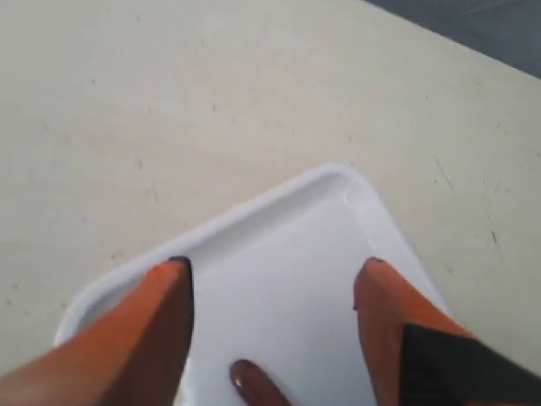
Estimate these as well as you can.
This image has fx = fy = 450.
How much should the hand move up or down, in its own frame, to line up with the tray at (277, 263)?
5.7 centimetres down.
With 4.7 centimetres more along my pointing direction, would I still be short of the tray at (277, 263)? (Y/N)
Y.
